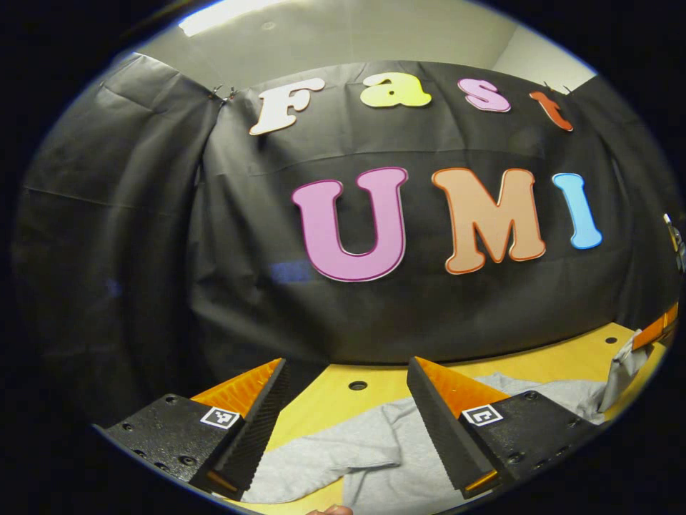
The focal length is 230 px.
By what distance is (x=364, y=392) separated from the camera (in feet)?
1.623

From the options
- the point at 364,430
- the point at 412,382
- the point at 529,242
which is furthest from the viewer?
the point at 529,242

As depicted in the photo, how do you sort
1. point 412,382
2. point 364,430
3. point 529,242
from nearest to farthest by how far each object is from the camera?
point 412,382 → point 364,430 → point 529,242

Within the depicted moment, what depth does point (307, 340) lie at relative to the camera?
0.665 meters

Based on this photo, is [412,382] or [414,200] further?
[414,200]

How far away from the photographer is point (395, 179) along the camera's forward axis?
1.753 feet

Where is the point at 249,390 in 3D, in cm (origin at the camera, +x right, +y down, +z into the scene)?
(-4.9, 7.8, 9.2)

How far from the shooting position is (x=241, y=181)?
0.669 metres

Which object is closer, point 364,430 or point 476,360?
point 364,430

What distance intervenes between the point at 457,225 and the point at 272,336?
0.656 m

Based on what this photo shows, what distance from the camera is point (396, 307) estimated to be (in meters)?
0.593

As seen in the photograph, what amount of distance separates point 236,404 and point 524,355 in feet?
2.513

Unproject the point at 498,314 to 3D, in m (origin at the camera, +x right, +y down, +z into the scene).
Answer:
(0.451, 0.185, 0.535)

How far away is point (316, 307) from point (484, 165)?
69.3cm

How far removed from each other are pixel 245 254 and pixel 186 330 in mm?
365

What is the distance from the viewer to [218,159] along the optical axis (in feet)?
2.230

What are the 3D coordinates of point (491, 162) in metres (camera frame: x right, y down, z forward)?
(0.444, -0.329, 0.524)

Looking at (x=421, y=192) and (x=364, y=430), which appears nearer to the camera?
(x=364, y=430)

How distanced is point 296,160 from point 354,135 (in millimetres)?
195

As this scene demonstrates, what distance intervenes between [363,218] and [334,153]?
245 millimetres

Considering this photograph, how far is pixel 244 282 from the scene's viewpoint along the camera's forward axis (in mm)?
663

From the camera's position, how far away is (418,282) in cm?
57.7

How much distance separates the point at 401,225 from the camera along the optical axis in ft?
1.825
